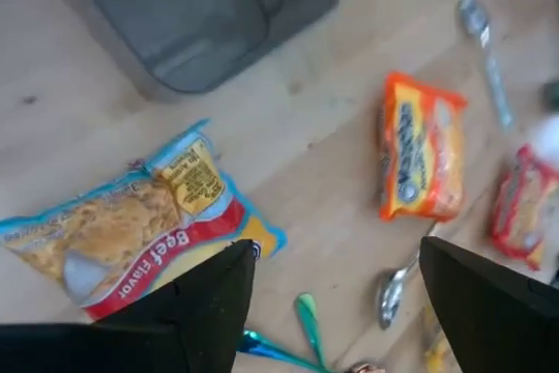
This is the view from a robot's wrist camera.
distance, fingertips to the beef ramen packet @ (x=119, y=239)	13.7 cm.
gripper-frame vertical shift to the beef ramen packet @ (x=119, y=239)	3.4 cm down.
